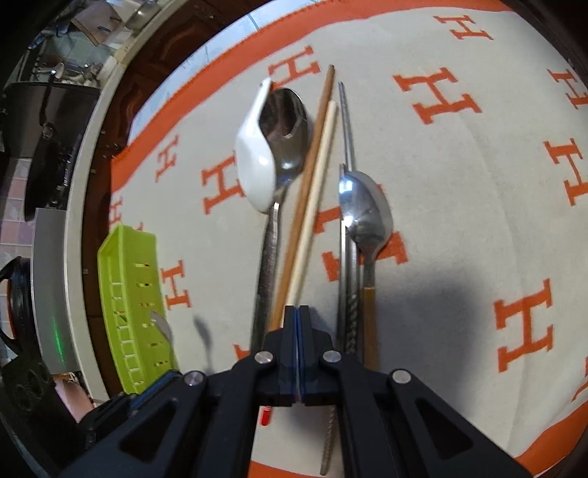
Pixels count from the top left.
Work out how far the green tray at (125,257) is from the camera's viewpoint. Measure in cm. 17.6 cm
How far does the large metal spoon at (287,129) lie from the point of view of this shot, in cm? 12.0 cm
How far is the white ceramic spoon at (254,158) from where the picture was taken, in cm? 12.7 cm
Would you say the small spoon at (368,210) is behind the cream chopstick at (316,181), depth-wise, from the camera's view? no
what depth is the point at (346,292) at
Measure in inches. 4.6 in
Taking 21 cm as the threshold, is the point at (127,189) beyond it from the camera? yes
